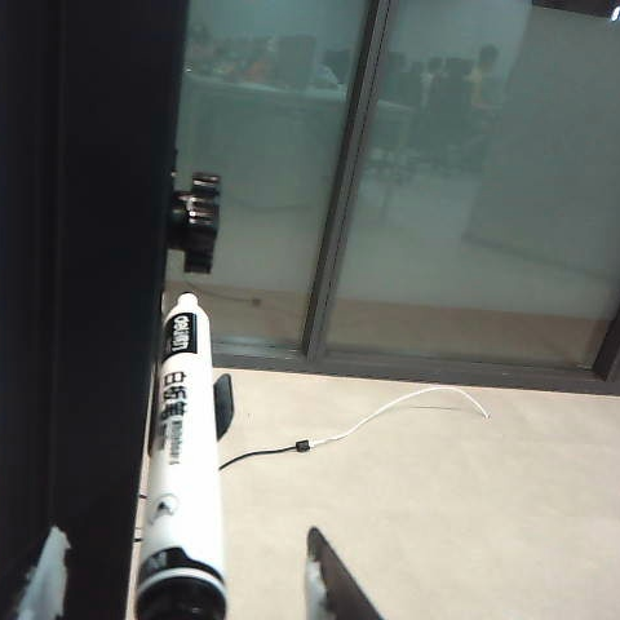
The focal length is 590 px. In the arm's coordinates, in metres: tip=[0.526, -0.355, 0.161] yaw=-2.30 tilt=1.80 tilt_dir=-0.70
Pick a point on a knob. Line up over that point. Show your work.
Knob: pixel (195, 220)
Spot straight below the gripper: (184, 552)
Error right in the image ≈ -0.008 m
Error up in the image ≈ 0.039 m
Image right, in the arm's axes = (cos(yaw), sin(yaw)) = (cos(-2.30), sin(-2.30)) = (-0.666, -0.746)
Image up, in the arm's axes = (-sin(yaw), cos(yaw)) = (0.746, -0.666)
Move = error right * image right + error up * image up = -0.008 * (-0.666, -0.746) + 0.039 * (0.746, -0.666) = (0.034, -0.020) m
Target = tip + move = (0.526, -0.355) + (0.034, -0.020) = (0.560, -0.375) m
Length of the move = sqrt(0.034^2 + (-0.020)^2) = 0.039 m
Lined up already (within 0.02 m)? 0.039 >= 0.02, so no
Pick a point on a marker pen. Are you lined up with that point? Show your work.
Marker pen: pixel (182, 441)
Spot straight below the gripper: (184, 552)
Error right in the image ≈ -0.004 m
Error up in the image ≈ 0.029 m
Image right, in the arm's axes = (cos(yaw), sin(yaw)) = (cos(-2.30), sin(-2.30)) = (-0.666, -0.746)
Image up, in the arm's axes = (-sin(yaw), cos(yaw)) = (0.746, -0.666)
Move = error right * image right + error up * image up = -0.004 * (-0.666, -0.746) + 0.029 * (0.746, -0.666) = (0.024, -0.016) m
Target = tip + move = (0.526, -0.355) + (0.024, -0.016) = (0.550, -0.371) m
Length of the move = sqrt(0.024^2 + (-0.016)^2) = 0.029 m
Lined up (within 0.02 m)? 0.029 >= 0.02, so no
